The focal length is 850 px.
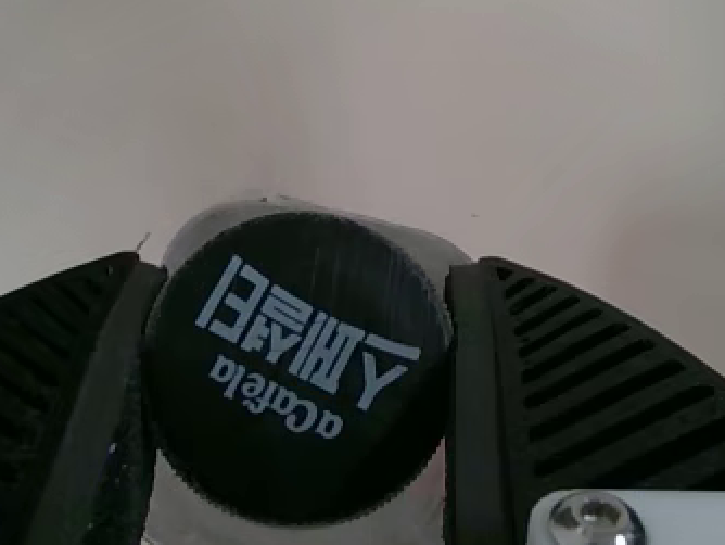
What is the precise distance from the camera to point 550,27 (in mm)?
358

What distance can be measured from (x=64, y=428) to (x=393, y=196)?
25.7cm

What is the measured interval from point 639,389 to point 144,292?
0.063 m

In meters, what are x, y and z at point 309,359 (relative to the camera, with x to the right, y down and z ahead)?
(-0.007, 0.010, 0.105)

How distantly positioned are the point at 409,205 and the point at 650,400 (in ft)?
0.819

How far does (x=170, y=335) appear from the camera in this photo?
0.106m

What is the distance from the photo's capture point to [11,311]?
107mm

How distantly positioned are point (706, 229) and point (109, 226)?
0.237 m

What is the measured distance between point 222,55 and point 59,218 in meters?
0.095

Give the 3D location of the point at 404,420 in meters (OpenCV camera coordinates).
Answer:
(0.005, 0.018, 0.107)

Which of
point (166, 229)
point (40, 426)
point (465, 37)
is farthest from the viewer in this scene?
point (465, 37)

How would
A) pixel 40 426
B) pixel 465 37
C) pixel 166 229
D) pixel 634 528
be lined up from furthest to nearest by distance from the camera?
pixel 465 37, pixel 166 229, pixel 40 426, pixel 634 528

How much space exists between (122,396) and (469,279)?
0.051m

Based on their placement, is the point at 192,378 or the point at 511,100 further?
the point at 511,100

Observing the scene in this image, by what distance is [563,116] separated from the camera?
1.140ft

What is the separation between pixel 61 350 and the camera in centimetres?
10.1

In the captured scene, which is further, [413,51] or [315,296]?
[413,51]

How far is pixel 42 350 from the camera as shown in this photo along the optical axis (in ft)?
0.330

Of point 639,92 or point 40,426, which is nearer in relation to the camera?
point 40,426

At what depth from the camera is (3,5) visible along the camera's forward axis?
1.189ft

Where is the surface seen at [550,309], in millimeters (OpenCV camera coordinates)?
(24, 5, 111)

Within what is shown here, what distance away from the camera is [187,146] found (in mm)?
344

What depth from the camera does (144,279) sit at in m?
0.116
